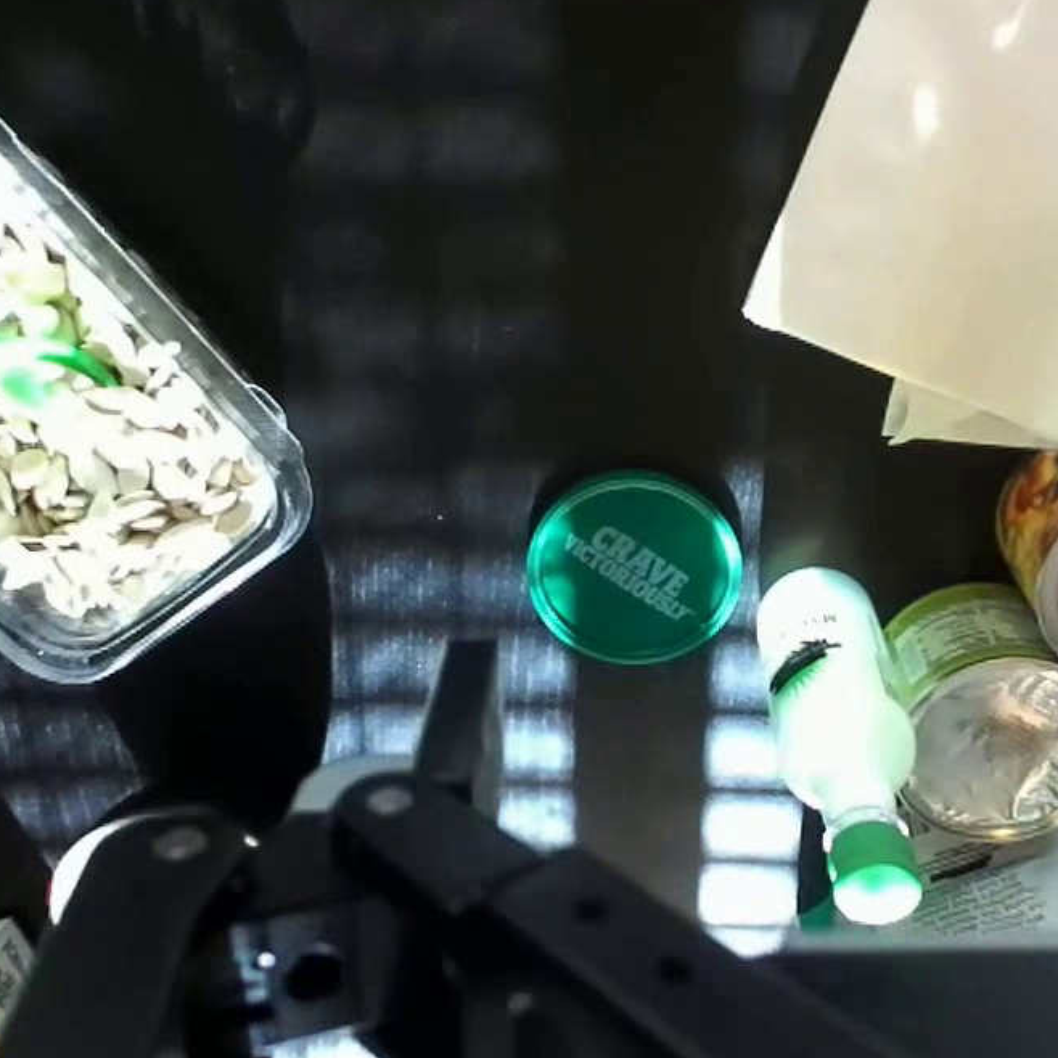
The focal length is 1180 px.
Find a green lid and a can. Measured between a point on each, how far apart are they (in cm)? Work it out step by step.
Green lid: pixel (635, 545), depth ≈ 47.3 cm
Can: pixel (1015, 722), depth ≈ 43.9 cm
Difference across the image ≈ 15.5 cm
Depth difference = 47.3 − 43.9 = 3.4 cm
Straight-line distance = √(difference across the image² + depth difference²) = √(15.5² + 3.4²) = 15.9 cm
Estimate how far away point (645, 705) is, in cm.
52.2
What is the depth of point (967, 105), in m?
0.397
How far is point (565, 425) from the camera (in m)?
0.461
